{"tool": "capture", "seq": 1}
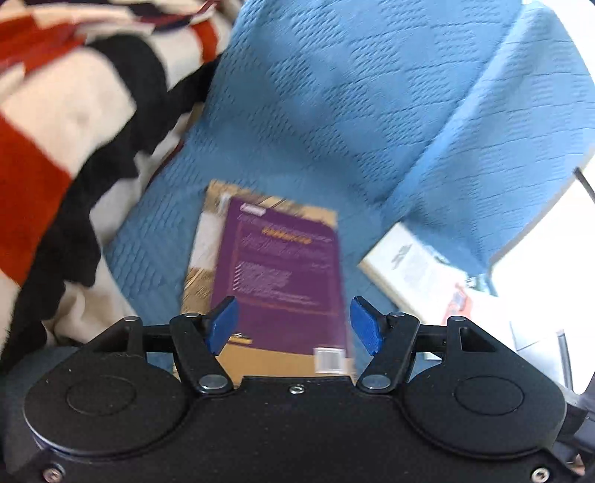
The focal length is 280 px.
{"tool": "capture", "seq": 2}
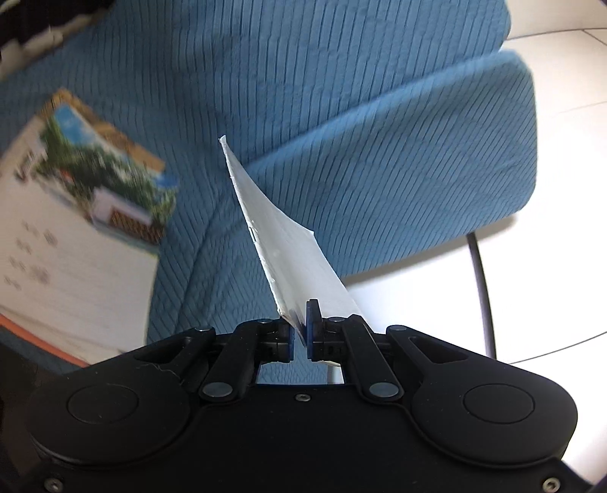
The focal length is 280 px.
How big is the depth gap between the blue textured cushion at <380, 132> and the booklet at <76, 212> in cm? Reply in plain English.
Taking the booklet at <76, 212> as the reference, the blue textured cushion at <380, 132> is farther away by 17.4 cm.
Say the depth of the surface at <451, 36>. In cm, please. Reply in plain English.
The surface at <451, 36> appears at a camera distance of 27.1 cm.
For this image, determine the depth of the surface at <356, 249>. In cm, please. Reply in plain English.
Along the camera's viewing axis, the surface at <356, 249> is 59.6 cm out.
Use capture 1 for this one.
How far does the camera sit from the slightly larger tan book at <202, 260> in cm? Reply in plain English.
The camera sees the slightly larger tan book at <202, 260> at a depth of 28.6 cm.
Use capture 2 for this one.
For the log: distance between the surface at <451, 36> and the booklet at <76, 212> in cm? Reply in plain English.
Between the surface at <451, 36> and the booklet at <76, 212>, the distance is 47.9 cm.
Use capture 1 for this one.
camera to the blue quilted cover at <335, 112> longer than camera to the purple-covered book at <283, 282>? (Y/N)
Y
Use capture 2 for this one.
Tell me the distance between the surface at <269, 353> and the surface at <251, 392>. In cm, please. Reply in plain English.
The vector from the surface at <269, 353> to the surface at <251, 392> has a length of 4.0 cm.
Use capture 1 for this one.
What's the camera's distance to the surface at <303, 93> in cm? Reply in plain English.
From the lens, the surface at <303, 93> is about 37.7 cm away.
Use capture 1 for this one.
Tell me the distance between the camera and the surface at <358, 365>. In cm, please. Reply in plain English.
The z-distance from the camera to the surface at <358, 365> is 28.0 cm.
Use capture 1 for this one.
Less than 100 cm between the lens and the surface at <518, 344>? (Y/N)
Y
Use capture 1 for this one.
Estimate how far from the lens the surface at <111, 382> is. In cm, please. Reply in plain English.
The surface at <111, 382> is at a depth of 5.0 cm.
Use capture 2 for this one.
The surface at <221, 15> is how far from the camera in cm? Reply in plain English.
The image puts the surface at <221, 15> at a depth of 26.6 cm.
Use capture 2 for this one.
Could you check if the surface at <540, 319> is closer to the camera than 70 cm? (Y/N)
Y
